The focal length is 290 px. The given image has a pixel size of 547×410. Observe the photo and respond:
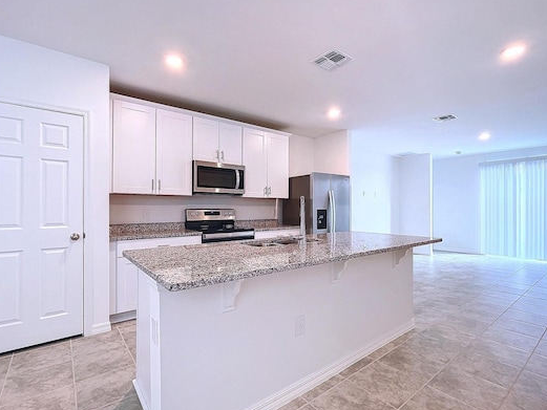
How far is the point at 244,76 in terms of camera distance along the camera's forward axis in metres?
2.89

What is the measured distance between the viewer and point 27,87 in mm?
2398

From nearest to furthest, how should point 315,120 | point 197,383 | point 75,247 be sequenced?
point 197,383, point 75,247, point 315,120

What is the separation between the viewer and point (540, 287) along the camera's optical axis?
160 inches

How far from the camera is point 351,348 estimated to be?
217 cm

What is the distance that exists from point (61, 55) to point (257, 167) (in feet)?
8.09

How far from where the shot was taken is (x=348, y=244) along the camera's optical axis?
2.11 metres

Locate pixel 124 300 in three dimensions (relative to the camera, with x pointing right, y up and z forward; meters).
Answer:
(-1.49, -0.96, 2.94)

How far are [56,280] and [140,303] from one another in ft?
4.25

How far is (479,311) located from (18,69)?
196 inches

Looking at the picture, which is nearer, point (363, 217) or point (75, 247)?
point (75, 247)

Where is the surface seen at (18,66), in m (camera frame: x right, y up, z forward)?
(-2.04, 1.11, 2.36)

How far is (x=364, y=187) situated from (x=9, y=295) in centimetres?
597

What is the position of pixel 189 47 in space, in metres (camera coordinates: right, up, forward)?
(-0.69, 1.30, 2.39)

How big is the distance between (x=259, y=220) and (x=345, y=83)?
2507mm

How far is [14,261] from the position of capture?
2.35m

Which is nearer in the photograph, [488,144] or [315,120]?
[315,120]

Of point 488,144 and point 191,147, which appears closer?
point 191,147

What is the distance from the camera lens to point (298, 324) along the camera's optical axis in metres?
1.82

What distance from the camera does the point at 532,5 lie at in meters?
1.78

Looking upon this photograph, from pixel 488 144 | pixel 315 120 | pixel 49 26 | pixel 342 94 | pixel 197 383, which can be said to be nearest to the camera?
pixel 197 383

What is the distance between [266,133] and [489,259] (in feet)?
18.8

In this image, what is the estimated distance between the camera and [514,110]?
12.3 ft
